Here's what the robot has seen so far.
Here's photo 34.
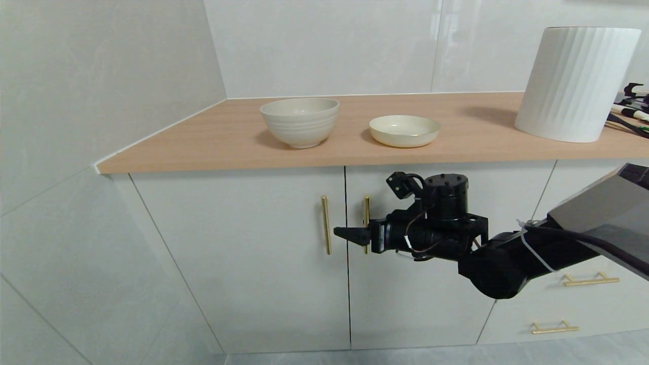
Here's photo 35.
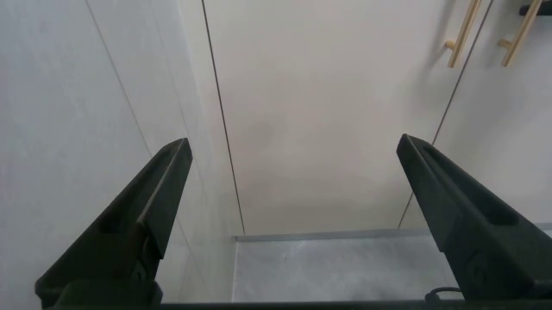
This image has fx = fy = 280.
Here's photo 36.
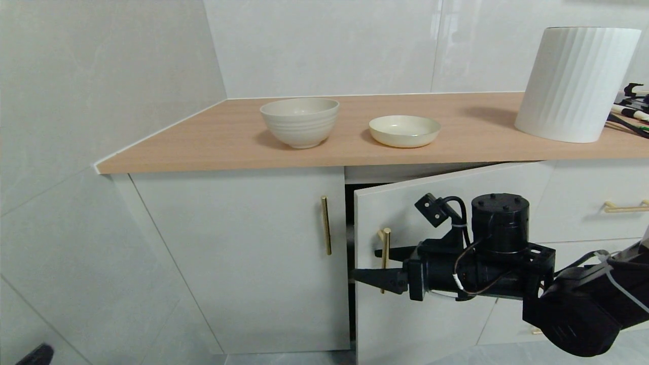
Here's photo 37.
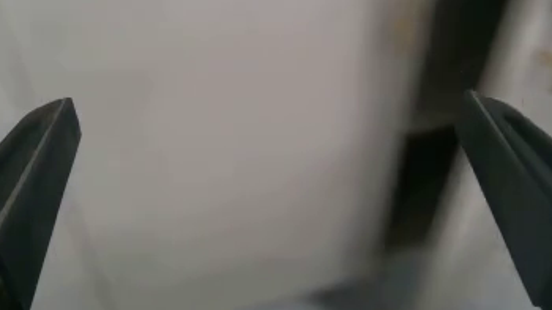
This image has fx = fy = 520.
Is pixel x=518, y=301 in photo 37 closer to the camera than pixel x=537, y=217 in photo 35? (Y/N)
N

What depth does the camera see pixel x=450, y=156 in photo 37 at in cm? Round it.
72 cm

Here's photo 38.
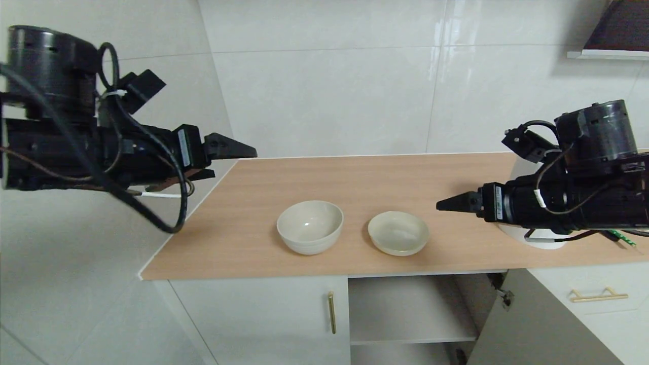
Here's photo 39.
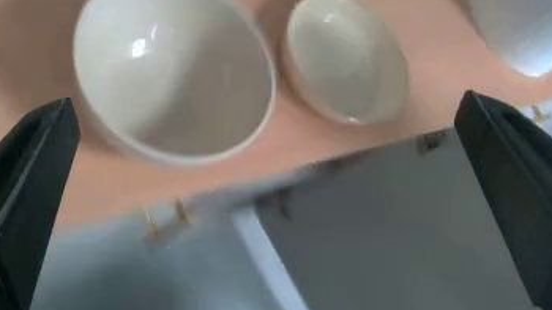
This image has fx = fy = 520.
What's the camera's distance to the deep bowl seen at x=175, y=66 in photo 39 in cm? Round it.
40 cm

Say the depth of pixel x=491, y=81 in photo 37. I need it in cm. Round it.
63 cm

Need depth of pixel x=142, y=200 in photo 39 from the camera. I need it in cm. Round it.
37 cm

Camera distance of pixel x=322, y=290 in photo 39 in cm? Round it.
119 cm

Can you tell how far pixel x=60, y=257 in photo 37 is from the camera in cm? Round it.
62 cm

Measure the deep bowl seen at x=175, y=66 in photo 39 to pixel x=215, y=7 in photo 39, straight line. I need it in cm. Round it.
6 cm

